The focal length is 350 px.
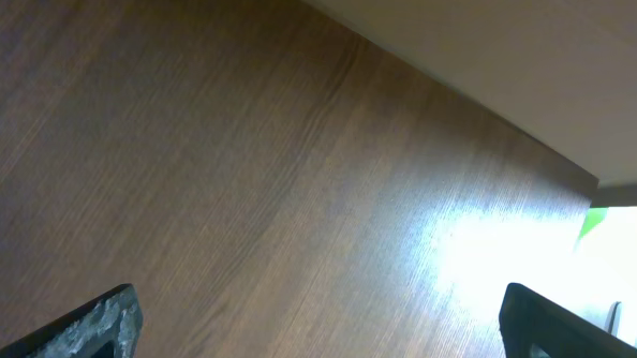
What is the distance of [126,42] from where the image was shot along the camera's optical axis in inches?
16.20

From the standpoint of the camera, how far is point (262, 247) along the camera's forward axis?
0.407 m

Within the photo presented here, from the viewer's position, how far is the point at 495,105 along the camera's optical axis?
1.493 feet

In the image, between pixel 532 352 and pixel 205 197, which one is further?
pixel 205 197

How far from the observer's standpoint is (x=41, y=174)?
1.252 feet

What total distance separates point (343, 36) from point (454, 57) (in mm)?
142

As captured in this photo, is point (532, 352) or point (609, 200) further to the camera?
point (609, 200)

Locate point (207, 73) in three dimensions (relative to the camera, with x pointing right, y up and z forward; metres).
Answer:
(-0.134, 0.128, 0.421)

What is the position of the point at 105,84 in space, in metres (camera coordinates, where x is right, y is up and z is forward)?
(-0.247, 0.110, 0.403)

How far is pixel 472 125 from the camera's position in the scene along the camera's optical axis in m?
0.465

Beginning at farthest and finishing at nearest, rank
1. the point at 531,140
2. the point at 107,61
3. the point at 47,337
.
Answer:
the point at 531,140
the point at 107,61
the point at 47,337

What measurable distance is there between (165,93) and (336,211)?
9.71 inches

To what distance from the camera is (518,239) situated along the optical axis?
0.457 metres

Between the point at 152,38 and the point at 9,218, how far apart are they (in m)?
0.252

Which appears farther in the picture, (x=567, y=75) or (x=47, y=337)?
(x=567, y=75)

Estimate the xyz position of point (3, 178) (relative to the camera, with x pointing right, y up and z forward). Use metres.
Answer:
(-0.339, 0.001, 0.376)

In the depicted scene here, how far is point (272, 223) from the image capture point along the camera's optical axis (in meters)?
0.412

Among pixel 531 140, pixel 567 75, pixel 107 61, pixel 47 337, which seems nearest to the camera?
pixel 47 337

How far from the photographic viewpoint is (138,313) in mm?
99

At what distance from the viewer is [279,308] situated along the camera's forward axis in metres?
0.402

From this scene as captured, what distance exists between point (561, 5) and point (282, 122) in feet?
0.975

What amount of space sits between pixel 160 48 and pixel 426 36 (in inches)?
12.48

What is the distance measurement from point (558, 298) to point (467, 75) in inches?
12.55
